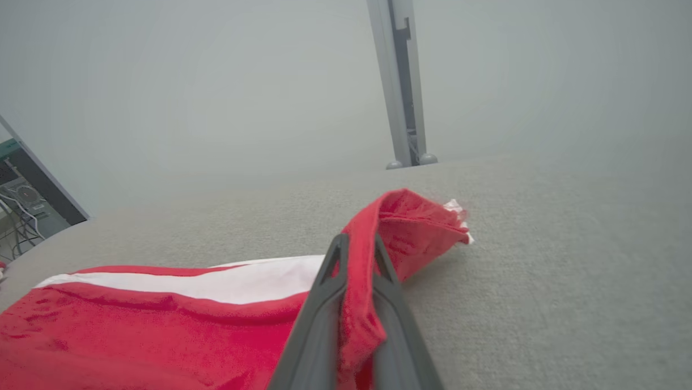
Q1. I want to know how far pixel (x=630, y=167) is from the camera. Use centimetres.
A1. 23.6

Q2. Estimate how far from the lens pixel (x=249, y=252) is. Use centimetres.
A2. 25.7

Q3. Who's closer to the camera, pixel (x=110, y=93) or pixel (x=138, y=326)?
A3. pixel (x=138, y=326)

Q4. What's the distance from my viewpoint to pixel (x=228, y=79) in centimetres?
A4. 60.5

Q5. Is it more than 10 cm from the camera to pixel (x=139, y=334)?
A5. yes

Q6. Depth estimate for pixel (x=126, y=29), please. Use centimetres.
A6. 57.7

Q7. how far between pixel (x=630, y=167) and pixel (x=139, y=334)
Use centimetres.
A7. 40.2

